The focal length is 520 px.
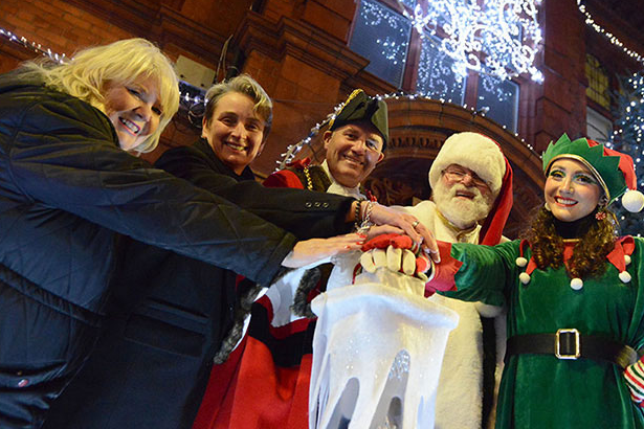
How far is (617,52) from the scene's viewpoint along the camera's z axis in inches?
397

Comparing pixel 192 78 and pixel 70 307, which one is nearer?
pixel 70 307

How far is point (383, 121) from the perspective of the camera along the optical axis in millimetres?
2750

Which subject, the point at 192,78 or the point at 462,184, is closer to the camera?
the point at 462,184

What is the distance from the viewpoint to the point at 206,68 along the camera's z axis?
6202mm

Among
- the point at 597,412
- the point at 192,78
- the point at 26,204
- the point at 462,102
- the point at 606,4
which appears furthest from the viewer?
the point at 606,4

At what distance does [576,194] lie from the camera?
81.0 inches

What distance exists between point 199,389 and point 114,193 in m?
0.68

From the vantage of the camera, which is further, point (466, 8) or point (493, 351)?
point (466, 8)

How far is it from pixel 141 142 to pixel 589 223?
1769 mm

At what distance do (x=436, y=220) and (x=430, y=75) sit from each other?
17.4 feet

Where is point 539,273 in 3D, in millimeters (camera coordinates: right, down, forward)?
(848, 231, 1974)

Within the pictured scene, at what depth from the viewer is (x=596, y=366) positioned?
1712mm

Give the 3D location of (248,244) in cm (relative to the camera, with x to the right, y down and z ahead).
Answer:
(-18, 8, 137)

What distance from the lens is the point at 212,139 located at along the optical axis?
2.35 m

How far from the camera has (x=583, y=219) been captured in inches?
82.2

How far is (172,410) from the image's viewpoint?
1549 millimetres

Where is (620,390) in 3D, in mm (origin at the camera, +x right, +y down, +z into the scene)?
(992, 587, 1672)

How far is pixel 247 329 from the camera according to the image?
1.97m

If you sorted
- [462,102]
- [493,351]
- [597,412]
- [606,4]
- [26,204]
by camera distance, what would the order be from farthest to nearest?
[606,4] → [462,102] → [493,351] → [597,412] → [26,204]

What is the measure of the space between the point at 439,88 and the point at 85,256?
6.57m

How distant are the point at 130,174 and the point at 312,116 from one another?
411 cm

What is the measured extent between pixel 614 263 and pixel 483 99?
6151 mm
